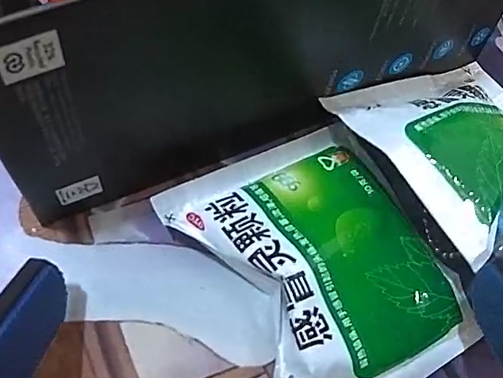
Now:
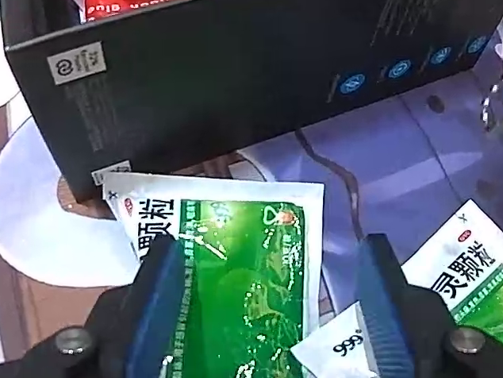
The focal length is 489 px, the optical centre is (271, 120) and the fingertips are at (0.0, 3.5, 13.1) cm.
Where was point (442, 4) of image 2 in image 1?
out of view
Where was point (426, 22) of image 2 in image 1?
[431, 10]
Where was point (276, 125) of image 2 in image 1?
[266, 130]
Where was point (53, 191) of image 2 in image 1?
[15, 213]
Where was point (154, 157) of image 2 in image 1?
[127, 171]
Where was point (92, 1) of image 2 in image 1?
out of view
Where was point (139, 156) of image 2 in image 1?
[109, 171]
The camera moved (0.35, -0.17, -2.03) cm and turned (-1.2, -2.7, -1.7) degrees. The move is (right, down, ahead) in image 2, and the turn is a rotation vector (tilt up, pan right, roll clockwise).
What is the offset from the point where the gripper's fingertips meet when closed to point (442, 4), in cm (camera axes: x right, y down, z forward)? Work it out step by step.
Match in image 1: out of view, so can't triangulate
Estimated depth ≈ 15.2 cm
Right of the camera ≈ 5.7 cm
Down from the camera ≈ -3.8 cm
Offset = (right, down, depth) - fingertips = (5.7, -3.8, 15.2) - (0.0, 3.5, 13.1) = (5.7, -7.3, 2.1) cm
Between the fingers? no
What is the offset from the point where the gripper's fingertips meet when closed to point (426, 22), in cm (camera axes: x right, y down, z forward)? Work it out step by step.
Match in image 1: (431, 10)
Lens distortion: significant, but it mostly cancels in the depth
Corrected for the turn = (431, 10) rotated by (1.2, 2.7, 1.7) degrees = (461, 2)
Shift in x = 461 - 426 = 35 px
Pixels from centre = 461 - 271 = 190 px
Depth = (focal length × move right - pixels from centre × move ahead) / shift = (489 × 0.35 - 190 × (-2.03)) / 35 = (171.15 - (-385.7)) / 35 = 556.85 / 35 = 15.9 cm
Right of the camera ≈ 5.3 cm
Down from the camera ≈ -3.3 cm
Offset = (right, down, depth) - fingertips = (5.3, -3.3, 15.9) - (0.0, 3.5, 13.1) = (5.3, -6.8, 2.8) cm
Between the fingers? no
